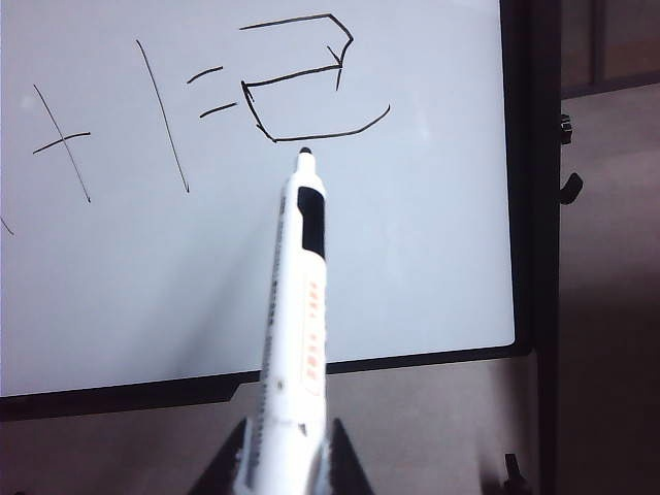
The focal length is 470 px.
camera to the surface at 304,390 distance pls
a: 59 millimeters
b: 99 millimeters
b
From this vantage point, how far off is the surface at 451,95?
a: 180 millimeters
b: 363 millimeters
b
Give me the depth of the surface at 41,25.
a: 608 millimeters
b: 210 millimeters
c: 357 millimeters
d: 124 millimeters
c
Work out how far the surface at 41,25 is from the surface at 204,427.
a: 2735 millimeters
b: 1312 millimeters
b
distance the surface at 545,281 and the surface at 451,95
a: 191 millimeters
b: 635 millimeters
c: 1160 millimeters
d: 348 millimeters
a
